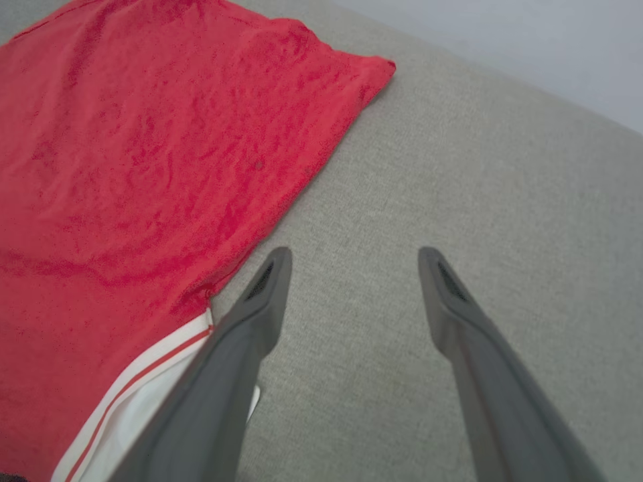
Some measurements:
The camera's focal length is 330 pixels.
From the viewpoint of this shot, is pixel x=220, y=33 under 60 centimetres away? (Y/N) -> Y.
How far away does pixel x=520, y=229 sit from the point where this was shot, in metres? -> Maybe 0.262 metres.
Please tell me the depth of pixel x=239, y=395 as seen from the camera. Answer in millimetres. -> Approximately 69 millimetres.
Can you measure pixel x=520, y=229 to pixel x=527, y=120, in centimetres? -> Just about 14.0 centimetres.
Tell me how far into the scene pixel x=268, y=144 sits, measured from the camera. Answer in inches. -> Somewhere near 10.8 inches.
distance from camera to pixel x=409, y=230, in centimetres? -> That's 25.3 centimetres.
